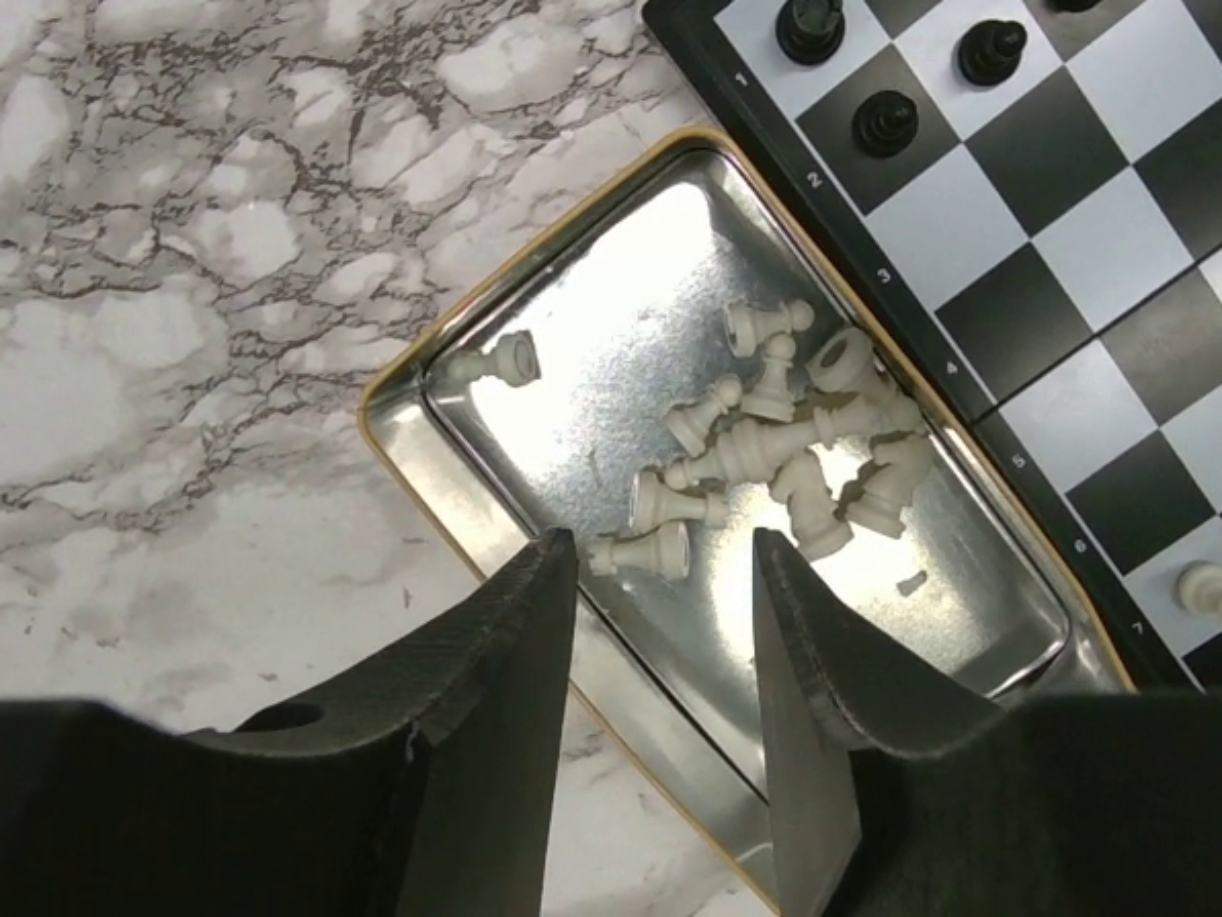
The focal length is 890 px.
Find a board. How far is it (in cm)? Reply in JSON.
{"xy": [1200, 251], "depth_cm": 23.4}
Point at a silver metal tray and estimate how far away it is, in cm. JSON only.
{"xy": [519, 460], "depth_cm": 26.6}
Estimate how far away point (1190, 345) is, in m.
0.240
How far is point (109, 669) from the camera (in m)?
0.288
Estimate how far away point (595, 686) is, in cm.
27.6
